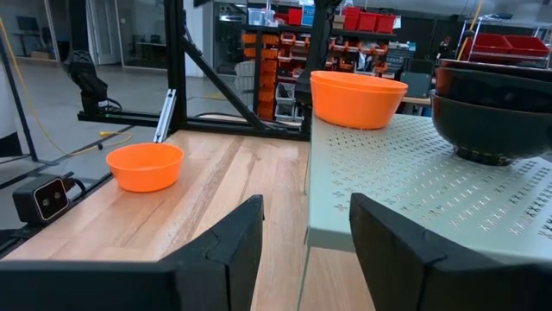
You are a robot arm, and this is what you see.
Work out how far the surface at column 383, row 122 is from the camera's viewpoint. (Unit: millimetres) 317 mm.
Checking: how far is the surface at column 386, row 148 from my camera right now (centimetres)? Maybe 26.4 cm.
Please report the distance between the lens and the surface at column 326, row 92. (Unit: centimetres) 31.5 cm.
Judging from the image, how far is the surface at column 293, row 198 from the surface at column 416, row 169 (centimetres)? Approximately 28.5 cm.
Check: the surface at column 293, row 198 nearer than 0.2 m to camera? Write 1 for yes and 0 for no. 0
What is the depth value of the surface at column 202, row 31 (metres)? 4.542 m, roughly.
